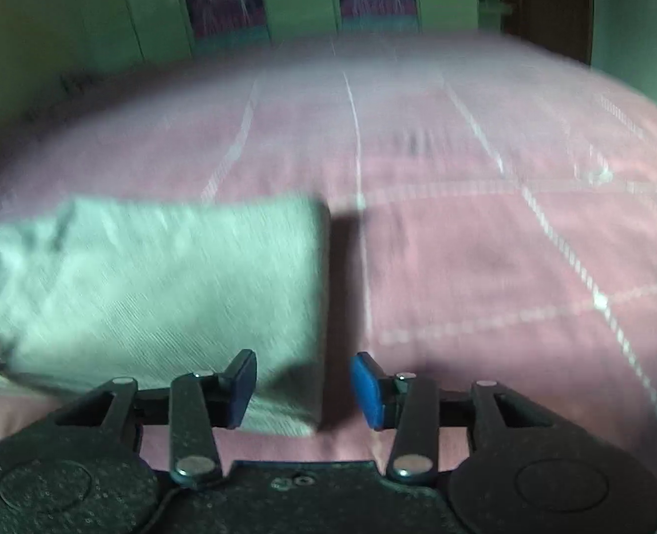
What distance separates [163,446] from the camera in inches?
5.39

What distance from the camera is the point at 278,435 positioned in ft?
0.493

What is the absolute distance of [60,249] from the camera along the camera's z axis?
28.9 cm

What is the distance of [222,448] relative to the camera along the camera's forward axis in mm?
145

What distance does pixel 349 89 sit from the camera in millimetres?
525

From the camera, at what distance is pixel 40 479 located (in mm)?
39

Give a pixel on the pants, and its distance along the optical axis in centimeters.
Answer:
(196, 293), 22.5 centimeters

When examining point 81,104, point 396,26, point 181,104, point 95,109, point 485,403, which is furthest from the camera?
point 396,26

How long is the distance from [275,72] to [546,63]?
0.620 m

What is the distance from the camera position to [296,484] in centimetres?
5.3

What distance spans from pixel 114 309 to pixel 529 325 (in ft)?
0.863

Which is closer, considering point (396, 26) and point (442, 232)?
point (442, 232)

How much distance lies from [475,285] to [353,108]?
34.2 cm

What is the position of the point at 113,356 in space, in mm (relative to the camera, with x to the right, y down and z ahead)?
(-128, 54, 189)

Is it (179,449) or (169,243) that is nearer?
(179,449)

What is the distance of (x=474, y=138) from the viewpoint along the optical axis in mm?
376

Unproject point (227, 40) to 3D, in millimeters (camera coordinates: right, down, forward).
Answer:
(-493, -1141, 1548)

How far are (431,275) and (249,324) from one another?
11.6 centimetres
